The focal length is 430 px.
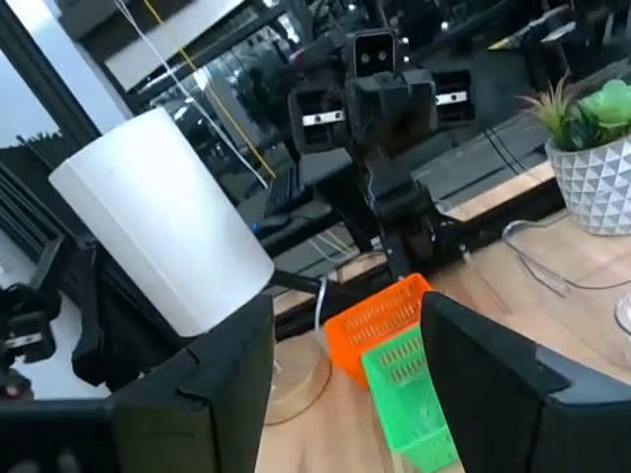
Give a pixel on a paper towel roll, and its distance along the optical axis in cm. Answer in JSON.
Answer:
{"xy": [167, 225], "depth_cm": 47.8}

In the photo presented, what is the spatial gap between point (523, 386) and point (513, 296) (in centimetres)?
56.8

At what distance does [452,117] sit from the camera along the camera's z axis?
0.442 meters

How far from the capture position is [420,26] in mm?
3296

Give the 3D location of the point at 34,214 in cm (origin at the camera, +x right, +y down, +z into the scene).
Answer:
(-169.8, -13.1, 253.7)

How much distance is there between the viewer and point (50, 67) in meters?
0.596

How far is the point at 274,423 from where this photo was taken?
23.66 inches

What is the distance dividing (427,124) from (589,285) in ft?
1.015

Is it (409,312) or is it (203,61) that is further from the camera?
(203,61)

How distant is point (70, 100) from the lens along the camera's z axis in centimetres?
60.0

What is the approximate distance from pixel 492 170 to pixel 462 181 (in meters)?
0.228

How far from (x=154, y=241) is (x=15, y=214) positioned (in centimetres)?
260.7

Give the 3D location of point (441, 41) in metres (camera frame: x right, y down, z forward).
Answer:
(0.981, -1.525, 3.320)

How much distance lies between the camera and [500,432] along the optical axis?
0.071 meters

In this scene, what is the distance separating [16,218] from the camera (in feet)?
8.289

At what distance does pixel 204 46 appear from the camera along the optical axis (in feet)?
11.213

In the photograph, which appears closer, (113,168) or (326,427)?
(113,168)

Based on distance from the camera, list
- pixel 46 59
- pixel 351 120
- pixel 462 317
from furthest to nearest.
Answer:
1. pixel 46 59
2. pixel 351 120
3. pixel 462 317
